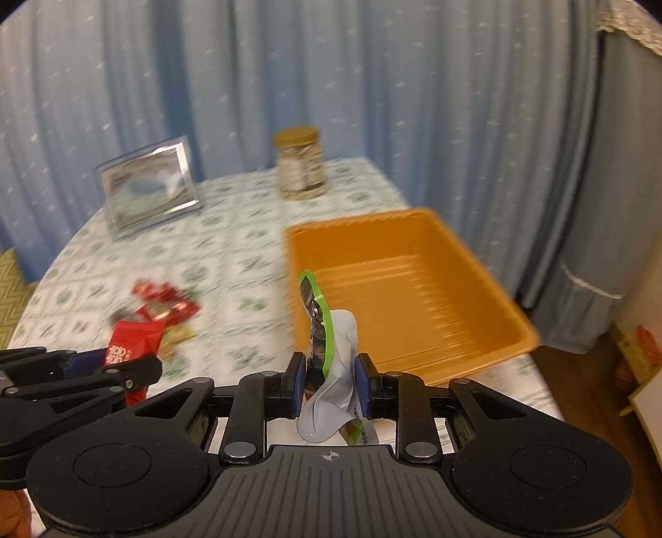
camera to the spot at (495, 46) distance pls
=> 65.0 cm
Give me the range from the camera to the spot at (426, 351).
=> 32.3 cm
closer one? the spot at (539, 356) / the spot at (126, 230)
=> The spot at (126, 230)
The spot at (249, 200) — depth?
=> 64.0 cm
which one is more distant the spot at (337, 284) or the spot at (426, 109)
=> The spot at (426, 109)
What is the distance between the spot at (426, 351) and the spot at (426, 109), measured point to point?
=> 81.8 cm
